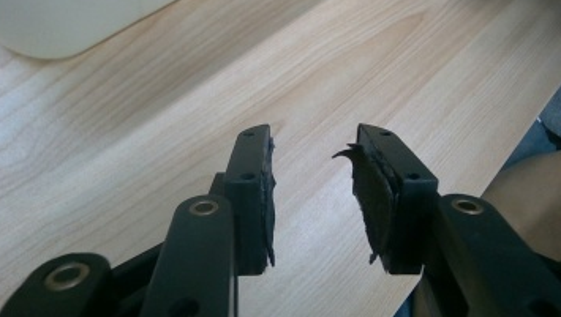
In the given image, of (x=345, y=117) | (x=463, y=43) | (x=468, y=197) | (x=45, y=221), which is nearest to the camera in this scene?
(x=468, y=197)

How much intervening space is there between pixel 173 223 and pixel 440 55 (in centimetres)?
23.7

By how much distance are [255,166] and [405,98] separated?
0.170m

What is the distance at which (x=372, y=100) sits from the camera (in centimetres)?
21.6

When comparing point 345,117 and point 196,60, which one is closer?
point 196,60

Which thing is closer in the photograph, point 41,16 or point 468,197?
point 468,197

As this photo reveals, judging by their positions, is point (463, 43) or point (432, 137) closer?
point (432, 137)

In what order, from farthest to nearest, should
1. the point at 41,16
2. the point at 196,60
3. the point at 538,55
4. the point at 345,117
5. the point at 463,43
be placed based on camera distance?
1. the point at 538,55
2. the point at 463,43
3. the point at 345,117
4. the point at 196,60
5. the point at 41,16

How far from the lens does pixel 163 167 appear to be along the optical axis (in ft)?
0.554

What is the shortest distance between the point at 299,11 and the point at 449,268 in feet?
0.603

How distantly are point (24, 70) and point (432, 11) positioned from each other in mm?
255

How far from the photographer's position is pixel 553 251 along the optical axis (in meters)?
0.248

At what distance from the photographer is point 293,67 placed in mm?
203

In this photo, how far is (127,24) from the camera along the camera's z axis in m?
0.169

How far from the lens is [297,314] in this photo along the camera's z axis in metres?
0.176

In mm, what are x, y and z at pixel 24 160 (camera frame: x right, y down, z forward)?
(-111, 1, 151)

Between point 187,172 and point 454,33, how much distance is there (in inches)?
8.59

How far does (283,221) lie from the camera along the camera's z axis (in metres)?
0.183

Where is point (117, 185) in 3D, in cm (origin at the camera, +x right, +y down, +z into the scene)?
(-7.6, 1.3, 16.1)

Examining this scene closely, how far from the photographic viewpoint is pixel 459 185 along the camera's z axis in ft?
0.743

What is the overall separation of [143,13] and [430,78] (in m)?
0.185

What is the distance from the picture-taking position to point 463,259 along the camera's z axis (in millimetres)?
61

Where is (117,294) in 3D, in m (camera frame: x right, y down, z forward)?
(-0.031, 0.026, 0.066)
